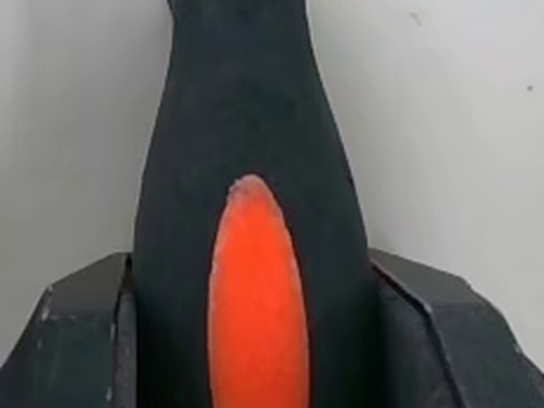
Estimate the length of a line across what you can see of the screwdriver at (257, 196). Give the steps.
Actual size ≈ 1.9 cm
Edges: (143, 199), (354, 194)
Apparent size = √((354 − 143)² + (199 − 194)²) = 211 px
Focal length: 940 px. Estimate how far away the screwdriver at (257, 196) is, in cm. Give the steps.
Depth = focal length × actual size ÷ apparent size = 940 × 1.9 ÷ 211 = 8.5 cm
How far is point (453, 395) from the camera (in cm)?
6.7
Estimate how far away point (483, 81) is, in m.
0.110
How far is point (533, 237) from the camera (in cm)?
10.4
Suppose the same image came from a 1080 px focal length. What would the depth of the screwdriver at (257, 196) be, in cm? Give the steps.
Depth = focal length × actual size ÷ apparent size = 1080 × 1.9 ÷ 211 = 9.7 cm
